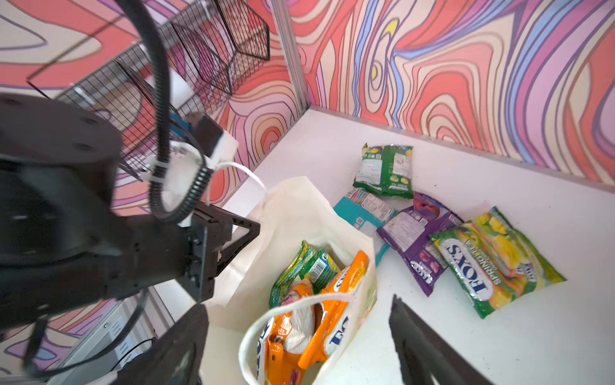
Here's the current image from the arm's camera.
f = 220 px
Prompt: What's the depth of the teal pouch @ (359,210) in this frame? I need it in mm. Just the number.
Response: 477

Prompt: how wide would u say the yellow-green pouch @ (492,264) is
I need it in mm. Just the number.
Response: 149

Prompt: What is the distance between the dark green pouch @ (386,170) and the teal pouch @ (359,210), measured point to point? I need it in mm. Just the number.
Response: 128

